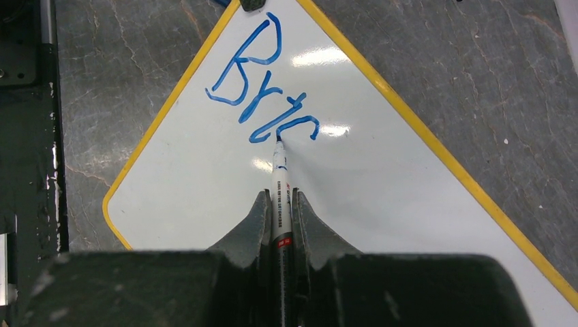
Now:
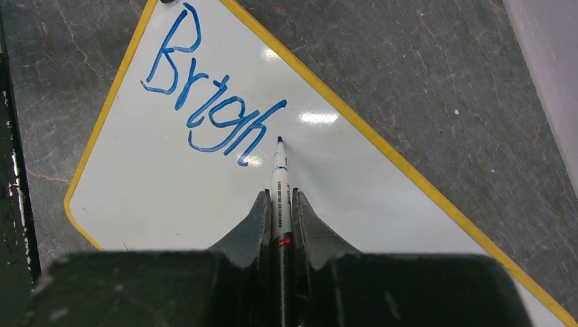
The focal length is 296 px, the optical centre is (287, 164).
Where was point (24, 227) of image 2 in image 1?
[58, 223]
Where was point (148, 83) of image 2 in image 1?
[213, 91]
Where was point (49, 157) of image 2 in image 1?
[88, 152]
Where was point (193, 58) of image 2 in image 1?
[269, 71]
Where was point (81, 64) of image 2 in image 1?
[128, 60]
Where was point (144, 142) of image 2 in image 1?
[199, 151]
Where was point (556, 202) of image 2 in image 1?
out of view
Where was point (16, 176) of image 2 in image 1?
[55, 170]
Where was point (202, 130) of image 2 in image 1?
[265, 146]
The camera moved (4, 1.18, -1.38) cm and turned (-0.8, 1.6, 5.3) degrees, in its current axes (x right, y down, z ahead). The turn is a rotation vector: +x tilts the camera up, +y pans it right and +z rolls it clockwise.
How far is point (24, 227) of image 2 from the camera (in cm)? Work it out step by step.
Match in image 1: (58, 223)
Lens distortion: small
With the camera's turn undone = (58, 223) rotated by (0.8, -1.6, -5.3) degrees = (52, 242)
Shift in x = 52 − 24 = 28 px
Pixels from centre = 52 − 287 = -235 px
Depth = (focal length × move right − pixels from centre × move ahead) ÷ shift = (296 × 4 − (-235) × (-1.38)) ÷ 28 = (1184 − 324.3) ÷ 28 = 859.7 ÷ 28 = 30.7 cm
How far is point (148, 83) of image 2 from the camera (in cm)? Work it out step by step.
Match in image 1: (213, 91)
Lens distortion: small
With the camera's turn undone = (213, 91) rotated by (0.8, -1.6, -5.3) degrees = (197, 94)
Shift in x = 197 − 148 = 49 px
Pixels from centre = 197 − 287 = -90 px
Depth = (focal length × move right − pixels from centre × move ahead) ÷ shift = (296 × 4 − (-90) × (-1.38)) ÷ 49 = (1184 − 124.2) ÷ 49 = 1059.8 ÷ 49 = 21.6 cm
